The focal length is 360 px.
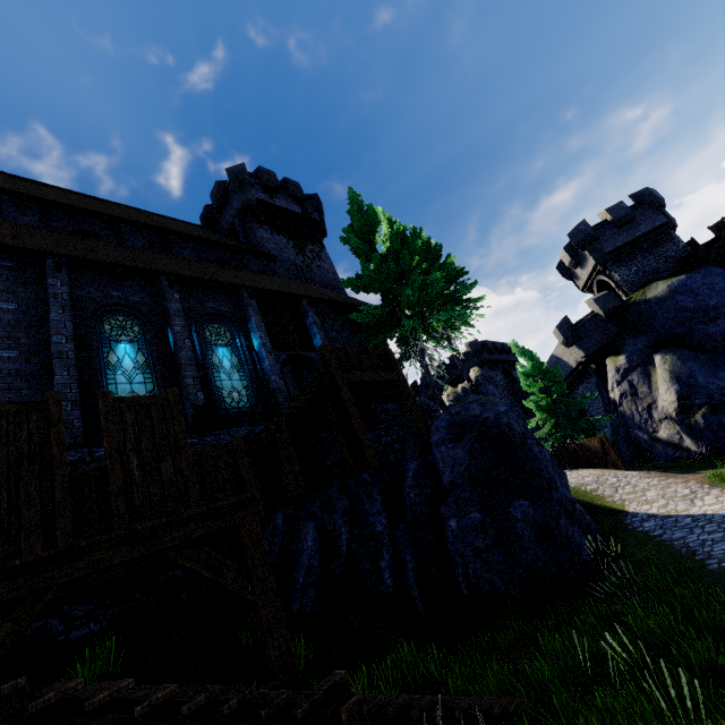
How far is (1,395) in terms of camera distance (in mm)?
8375

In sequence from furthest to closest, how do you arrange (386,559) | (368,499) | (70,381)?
(368,499) > (386,559) > (70,381)

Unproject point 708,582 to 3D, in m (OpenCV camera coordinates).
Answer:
(7.50, 4.78, 7.86)

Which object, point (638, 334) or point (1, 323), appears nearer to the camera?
point (1, 323)

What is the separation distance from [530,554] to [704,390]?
1659 centimetres

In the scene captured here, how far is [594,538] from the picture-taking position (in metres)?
11.9

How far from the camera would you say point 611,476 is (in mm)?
18406

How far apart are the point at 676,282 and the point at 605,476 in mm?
14298

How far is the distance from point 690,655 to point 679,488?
469 inches

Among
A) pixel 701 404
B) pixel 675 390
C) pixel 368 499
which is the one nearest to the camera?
pixel 368 499

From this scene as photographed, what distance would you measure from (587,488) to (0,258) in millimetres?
24444

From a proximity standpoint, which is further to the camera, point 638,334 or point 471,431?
point 638,334

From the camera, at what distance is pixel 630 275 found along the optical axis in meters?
27.1

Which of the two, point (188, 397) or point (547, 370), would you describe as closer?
point (188, 397)

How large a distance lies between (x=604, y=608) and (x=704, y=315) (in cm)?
2176

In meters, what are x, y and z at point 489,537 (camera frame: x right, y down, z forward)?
(3.80, 5.21, 10.80)

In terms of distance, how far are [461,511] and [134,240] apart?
17.8m

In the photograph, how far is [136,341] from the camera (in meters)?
11.2

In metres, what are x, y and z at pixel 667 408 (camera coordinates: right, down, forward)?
(17.76, 2.67, 21.09)

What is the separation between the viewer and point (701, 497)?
12.9 metres

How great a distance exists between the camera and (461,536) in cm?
1081

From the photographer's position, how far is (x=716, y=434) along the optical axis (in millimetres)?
18562

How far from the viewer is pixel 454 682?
283 inches
